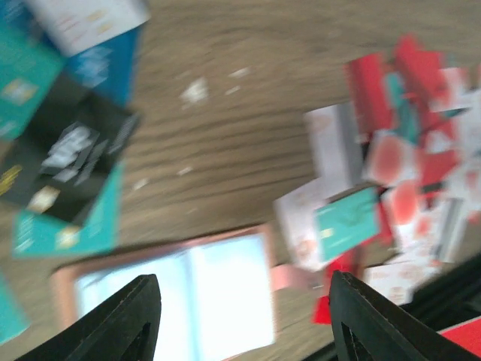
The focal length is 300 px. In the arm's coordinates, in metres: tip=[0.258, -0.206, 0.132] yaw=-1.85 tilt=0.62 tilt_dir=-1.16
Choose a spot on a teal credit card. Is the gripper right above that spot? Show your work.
Teal credit card: pixel (42, 236)
Going straight down, the gripper lands at: (157, 224)
Offset right in the image ≈ -0.068 m
Offset up in the image ≈ -0.001 m
Image right, in the arm's axes = (cos(yaw), sin(yaw)) = (cos(-1.85), sin(-1.85)) = (-0.276, -0.961)
Image up, in the arm's axes = (-sin(yaw), cos(yaw)) = (0.961, -0.276)
Move = offset right · image right + offset up · image up = -0.068 · (-0.276, -0.961) + (-0.001) · (0.961, -0.276) = (0.018, 0.066) m
New position = tip + move = (0.258, -0.206) + (0.018, 0.066) = (0.276, -0.140) m
Length of the move = √(0.018² + 0.066²) = 0.068 m
Lined up (within 0.02 m)? 0.068 ≥ 0.02, so no
